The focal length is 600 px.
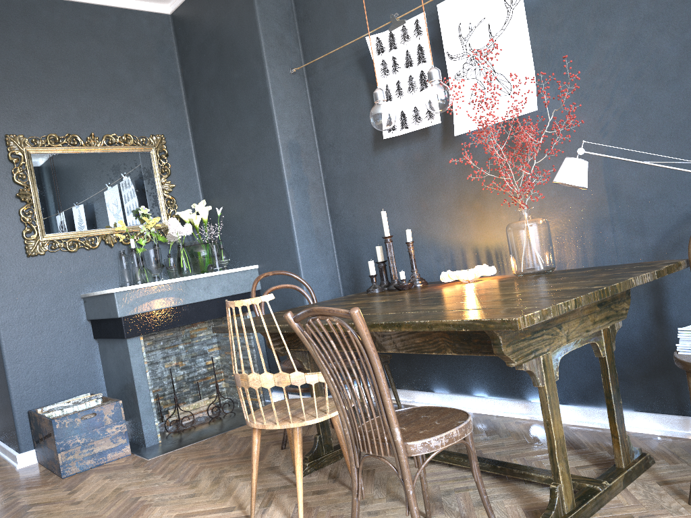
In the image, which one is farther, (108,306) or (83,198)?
(83,198)

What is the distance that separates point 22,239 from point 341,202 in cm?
201

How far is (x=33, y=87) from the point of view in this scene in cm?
386

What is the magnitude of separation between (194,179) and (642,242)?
3201mm

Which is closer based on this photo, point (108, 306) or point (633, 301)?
point (633, 301)

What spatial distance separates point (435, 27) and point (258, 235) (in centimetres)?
176

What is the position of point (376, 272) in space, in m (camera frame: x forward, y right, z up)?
(3.65, 0.19, -0.02)

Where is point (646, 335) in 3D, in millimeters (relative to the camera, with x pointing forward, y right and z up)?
(2474, 1243, -277)

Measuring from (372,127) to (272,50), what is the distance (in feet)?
2.81

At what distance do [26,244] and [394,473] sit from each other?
8.87 feet

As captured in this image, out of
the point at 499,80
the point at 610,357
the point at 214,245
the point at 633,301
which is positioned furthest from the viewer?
the point at 214,245

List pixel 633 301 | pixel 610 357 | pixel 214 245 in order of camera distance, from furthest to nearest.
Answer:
pixel 214 245 > pixel 633 301 > pixel 610 357

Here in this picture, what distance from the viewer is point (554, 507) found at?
181 cm

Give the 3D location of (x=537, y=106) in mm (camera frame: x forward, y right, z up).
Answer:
(2692, 864, 731)

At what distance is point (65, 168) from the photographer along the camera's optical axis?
3923 millimetres

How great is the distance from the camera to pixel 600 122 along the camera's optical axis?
2489 millimetres

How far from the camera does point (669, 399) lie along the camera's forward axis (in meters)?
2.44

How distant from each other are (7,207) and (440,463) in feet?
9.86

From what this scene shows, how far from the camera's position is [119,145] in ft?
13.7

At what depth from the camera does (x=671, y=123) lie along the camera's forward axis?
2284mm

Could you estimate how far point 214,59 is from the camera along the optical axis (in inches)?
163

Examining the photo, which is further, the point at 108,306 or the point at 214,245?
the point at 214,245

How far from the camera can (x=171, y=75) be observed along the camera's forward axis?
4479 millimetres
